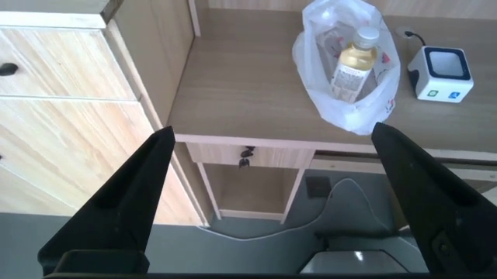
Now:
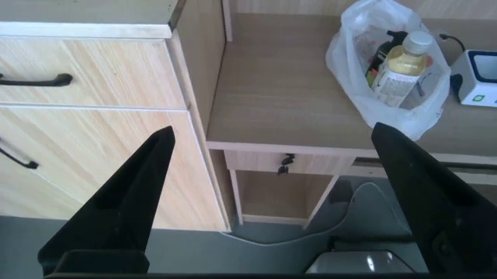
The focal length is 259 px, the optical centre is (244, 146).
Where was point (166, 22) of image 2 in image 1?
[98, 12]
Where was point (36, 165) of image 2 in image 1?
[0, 157]
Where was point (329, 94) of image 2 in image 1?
[291, 88]
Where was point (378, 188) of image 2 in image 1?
[356, 184]
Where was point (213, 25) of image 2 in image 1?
[173, 19]
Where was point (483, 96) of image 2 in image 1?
[437, 91]
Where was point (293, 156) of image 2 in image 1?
[253, 148]
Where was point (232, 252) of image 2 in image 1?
[209, 246]
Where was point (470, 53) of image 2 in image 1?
[426, 49]
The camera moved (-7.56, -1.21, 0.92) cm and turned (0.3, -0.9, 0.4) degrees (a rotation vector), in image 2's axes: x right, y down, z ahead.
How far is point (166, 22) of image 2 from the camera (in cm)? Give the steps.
Match in image 1: (98, 12)
Lens distortion: small
Without the rotation = (98, 12) rotated by (-0.3, 0.9, -0.4) degrees = (103, 16)
Shift in x = 103 - 166 = -63 px
Pixels from centre = 103 - 244 = -141 px
Depth = (focal length × move right - pixels from centre × move ahead) / shift = (259 × (-7.56) - (-141) × 0.92) / (-63) = (-1958.04 - (-129.72)) / (-63) = -1828.32 / (-63) = 29.0 cm
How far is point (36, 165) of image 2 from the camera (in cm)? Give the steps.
Match in image 1: (0, 157)
Lens distortion: small
Without the rotation = (0, 157) rotated by (-0.3, 0.9, -0.4) degrees = (8, 160)
Shift in x = 8 - 36 = -28 px
Pixels from centre = 8 - 244 = -236 px
Depth = (focal length × move right - pixels from centre × move ahead) / shift = (259 × (-7.56) - (-236) × 0.92) / (-28) = (-1958.04 - (-217.12)) / (-28) = -1740.92 / (-28) = 62.2 cm
